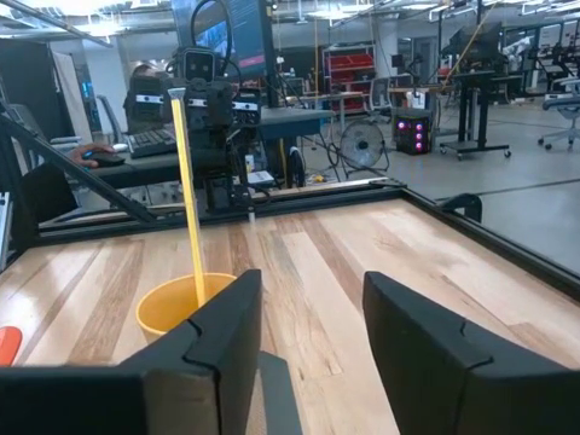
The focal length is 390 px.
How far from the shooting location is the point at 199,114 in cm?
53.9

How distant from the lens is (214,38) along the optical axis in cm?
112.7

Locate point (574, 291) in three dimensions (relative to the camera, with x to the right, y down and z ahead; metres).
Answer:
(0.306, 0.080, 0.428)

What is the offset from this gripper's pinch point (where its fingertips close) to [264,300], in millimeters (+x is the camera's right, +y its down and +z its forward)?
(-39, 81, 363)

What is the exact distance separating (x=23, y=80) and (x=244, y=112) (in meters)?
3.623

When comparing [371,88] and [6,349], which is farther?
[371,88]

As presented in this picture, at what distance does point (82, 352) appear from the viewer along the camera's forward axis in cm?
39.5

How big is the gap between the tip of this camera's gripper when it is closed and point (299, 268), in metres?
0.436

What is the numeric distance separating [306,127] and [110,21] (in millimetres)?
4272

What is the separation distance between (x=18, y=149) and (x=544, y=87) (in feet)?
20.770

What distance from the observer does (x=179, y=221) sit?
74.4 centimetres

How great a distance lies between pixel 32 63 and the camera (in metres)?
3.340

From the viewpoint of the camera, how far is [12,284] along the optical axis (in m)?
0.557

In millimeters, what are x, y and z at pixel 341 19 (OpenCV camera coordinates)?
(635, -2465, 4900)

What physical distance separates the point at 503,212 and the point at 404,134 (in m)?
2.174

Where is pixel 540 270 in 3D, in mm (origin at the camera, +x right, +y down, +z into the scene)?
(298, 63, 473)

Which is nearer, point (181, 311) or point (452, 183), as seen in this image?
point (181, 311)

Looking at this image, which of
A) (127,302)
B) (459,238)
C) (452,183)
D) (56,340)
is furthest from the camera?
(452,183)

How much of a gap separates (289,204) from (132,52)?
4.606 meters

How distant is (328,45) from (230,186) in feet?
15.463

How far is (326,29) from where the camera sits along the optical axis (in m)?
4.939

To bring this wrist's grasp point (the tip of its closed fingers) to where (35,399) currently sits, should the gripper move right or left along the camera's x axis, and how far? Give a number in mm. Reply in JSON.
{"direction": "left", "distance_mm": 30}

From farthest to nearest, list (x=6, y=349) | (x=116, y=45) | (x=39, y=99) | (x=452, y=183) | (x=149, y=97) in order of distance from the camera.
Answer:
(x=116, y=45), (x=452, y=183), (x=39, y=99), (x=149, y=97), (x=6, y=349)

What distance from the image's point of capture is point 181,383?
4.4cm

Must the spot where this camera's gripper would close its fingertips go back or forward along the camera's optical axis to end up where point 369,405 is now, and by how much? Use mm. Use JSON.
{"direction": "forward", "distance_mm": 200}

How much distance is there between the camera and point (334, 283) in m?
0.500

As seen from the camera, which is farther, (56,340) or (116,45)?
(116,45)
